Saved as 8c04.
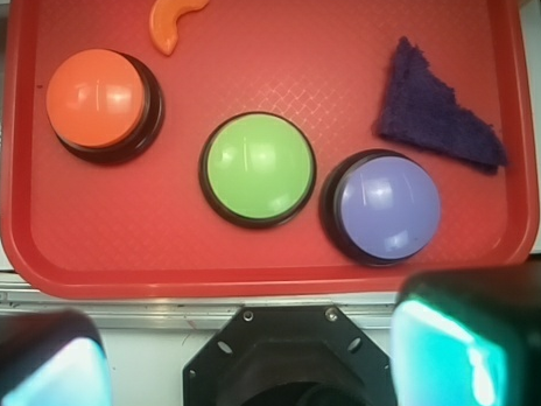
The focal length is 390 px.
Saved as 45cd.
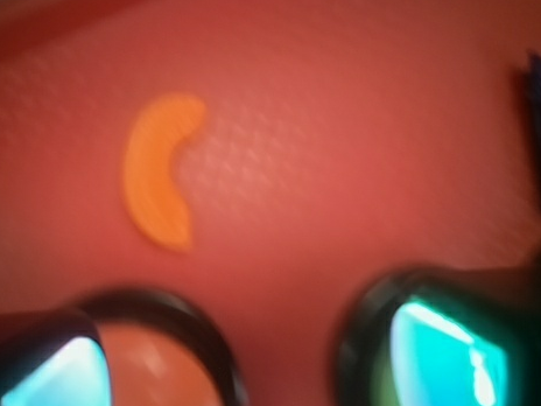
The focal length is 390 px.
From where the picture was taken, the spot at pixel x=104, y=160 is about 5.8 in away.
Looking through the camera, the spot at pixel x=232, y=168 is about 6.2 in away.
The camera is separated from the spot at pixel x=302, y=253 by 6.4 in.
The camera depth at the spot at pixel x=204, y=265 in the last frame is 6.1 in.
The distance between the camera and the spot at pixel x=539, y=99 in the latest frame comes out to 6.9 in.
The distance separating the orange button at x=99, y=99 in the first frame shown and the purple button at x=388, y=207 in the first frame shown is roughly 8.3 in.
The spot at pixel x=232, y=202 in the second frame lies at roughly 6.2 in from the camera.
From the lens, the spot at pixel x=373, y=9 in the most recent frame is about 6.9 in away.
